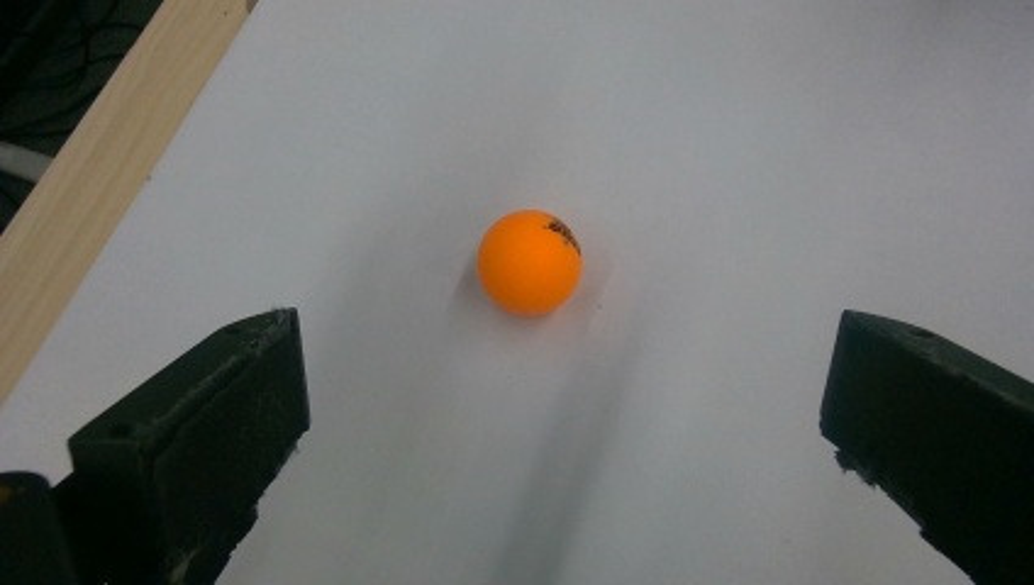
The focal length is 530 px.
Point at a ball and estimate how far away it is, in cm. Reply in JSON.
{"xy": [527, 262], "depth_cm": 19.3}
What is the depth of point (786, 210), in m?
0.22
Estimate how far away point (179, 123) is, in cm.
31.5
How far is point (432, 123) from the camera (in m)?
0.27
